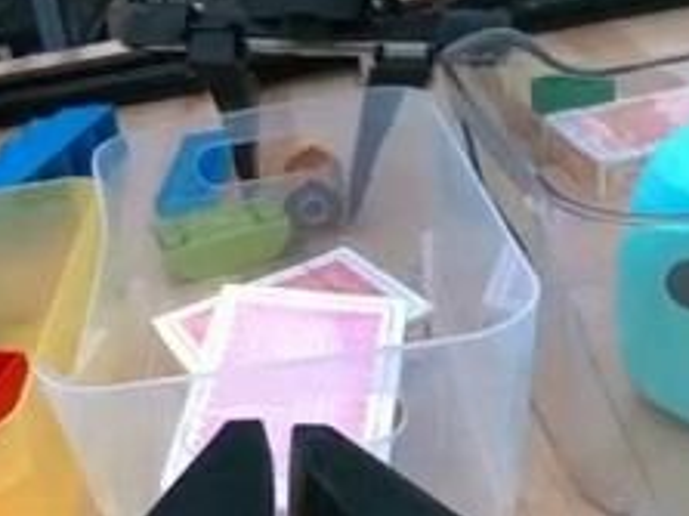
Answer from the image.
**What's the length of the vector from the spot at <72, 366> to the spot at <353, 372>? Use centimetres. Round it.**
10 cm

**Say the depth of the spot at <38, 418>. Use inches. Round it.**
11 in, roughly.

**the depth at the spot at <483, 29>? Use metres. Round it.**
Estimated at 0.46 m.

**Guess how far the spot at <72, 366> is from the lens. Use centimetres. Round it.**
Looks like 31 cm.

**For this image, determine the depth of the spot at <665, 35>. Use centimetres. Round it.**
It's 69 cm away.

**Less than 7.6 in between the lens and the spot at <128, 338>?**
No

